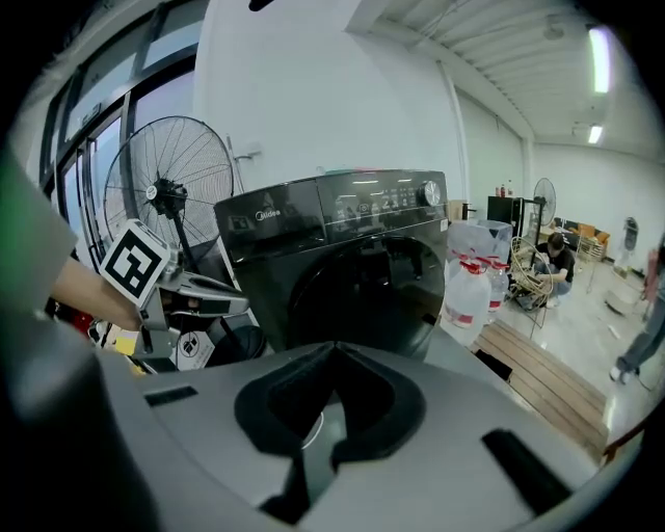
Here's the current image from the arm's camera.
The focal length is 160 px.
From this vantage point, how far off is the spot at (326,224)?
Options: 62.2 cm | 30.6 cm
30.6 cm
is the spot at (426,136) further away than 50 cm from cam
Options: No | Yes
Yes
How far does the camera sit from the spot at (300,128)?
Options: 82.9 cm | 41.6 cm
82.9 cm
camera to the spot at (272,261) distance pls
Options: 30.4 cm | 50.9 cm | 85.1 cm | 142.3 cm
30.4 cm
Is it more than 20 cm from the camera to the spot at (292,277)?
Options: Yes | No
Yes
